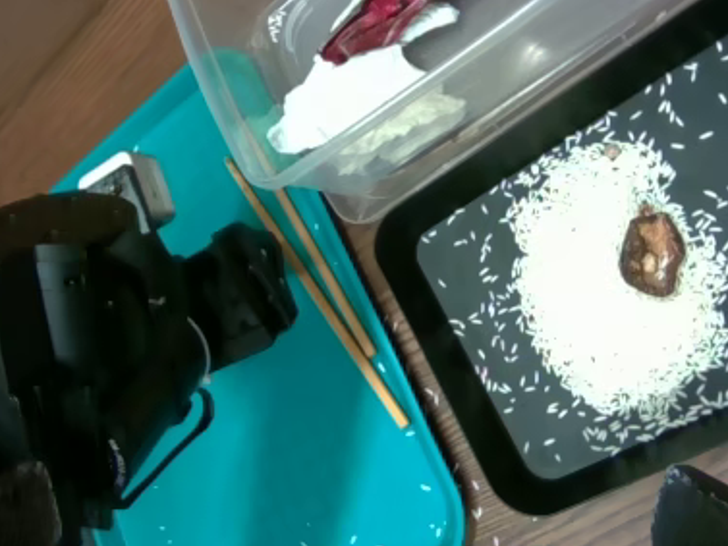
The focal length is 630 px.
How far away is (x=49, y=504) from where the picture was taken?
0.095 meters

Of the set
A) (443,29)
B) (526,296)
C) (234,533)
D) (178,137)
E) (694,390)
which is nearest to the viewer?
(694,390)

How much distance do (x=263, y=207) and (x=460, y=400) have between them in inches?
7.79

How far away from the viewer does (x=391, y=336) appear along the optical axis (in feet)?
1.331

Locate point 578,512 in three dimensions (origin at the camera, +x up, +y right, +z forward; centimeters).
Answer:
(-13.1, 11.7, 34.5)

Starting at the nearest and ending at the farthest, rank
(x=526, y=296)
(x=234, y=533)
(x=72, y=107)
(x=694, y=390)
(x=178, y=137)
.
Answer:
(x=694, y=390) < (x=526, y=296) < (x=234, y=533) < (x=178, y=137) < (x=72, y=107)

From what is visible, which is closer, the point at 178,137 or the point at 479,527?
the point at 479,527

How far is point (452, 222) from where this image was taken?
1.286 ft

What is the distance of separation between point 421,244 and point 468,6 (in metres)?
0.153

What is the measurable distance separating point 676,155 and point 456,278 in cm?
13.9

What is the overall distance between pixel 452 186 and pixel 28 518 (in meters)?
0.330

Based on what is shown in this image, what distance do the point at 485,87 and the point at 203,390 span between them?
11.03 inches

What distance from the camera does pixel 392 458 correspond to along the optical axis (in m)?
0.396

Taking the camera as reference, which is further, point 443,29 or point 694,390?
point 443,29

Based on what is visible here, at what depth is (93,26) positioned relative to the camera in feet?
1.860

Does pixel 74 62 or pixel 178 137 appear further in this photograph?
pixel 74 62

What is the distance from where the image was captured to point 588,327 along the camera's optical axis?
0.349 metres

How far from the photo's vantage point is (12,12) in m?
0.526

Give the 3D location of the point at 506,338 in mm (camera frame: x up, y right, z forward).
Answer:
(-38, 83, 369)

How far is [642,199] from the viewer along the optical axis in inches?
13.49

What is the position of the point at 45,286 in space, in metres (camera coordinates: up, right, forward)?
(-0.005, -0.114, 0.220)

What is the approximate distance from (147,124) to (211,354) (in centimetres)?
25.8

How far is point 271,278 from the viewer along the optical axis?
0.357 m
